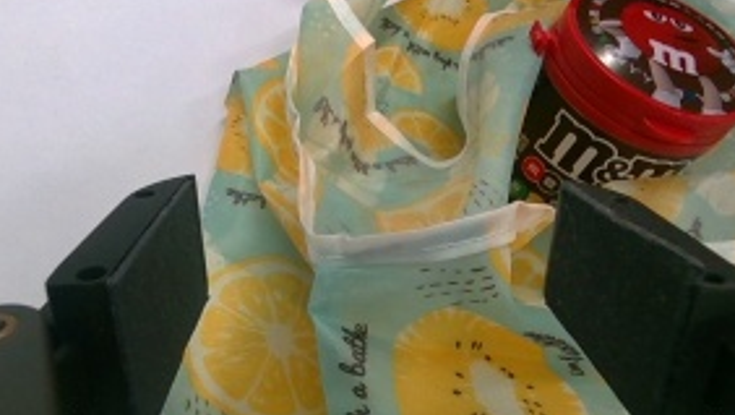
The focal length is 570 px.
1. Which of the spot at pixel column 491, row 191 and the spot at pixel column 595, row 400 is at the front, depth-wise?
The spot at pixel column 595, row 400.
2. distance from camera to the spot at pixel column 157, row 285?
8.3 cm.
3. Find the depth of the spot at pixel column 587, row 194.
9.9 cm.
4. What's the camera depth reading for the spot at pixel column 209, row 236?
17.2 cm.
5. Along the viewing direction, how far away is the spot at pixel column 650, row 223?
8.7 cm.
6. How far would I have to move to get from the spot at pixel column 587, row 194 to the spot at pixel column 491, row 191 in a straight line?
6.4 cm.
